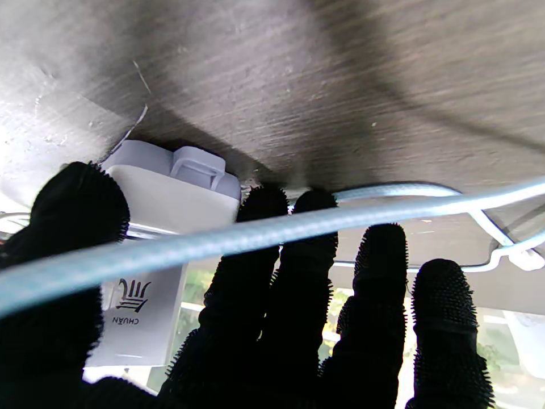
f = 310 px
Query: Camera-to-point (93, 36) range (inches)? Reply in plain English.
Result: Point (93, 36) is at a depth of 2.7 inches.
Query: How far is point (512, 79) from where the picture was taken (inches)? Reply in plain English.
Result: Point (512, 79) lies at roughly 2.2 inches from the camera.
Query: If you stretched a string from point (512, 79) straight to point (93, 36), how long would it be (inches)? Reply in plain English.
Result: Taking depth into account, point (512, 79) and point (93, 36) are 3.3 inches apart.
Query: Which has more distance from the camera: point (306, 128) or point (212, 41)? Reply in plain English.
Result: Of point (212, 41) and point (306, 128), the more distant from the viewpoint is point (306, 128).
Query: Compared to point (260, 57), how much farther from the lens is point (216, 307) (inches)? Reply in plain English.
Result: How much farther point (216, 307) is than point (260, 57) from the camera: 1.7 inches.
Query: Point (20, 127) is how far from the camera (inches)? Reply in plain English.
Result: The scene depth at point (20, 127) is 5.0 inches.
